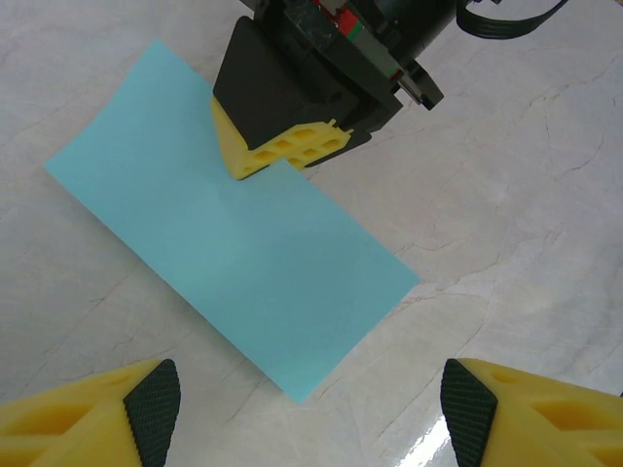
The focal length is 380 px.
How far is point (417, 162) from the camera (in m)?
0.29
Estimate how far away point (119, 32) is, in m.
0.29
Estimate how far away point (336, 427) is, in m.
0.21
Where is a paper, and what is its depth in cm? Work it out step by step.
Position in the image: (267, 258)
Edges: (171, 286), (285, 163)
Size in the image = sqrt((285 - 171)**2 + (286 - 163)**2) = 168 px
Physical size ~ 8.9 cm
Depth = focal length * physical size / size in the image = 380 * 8.9 / 168 = 20.1 cm
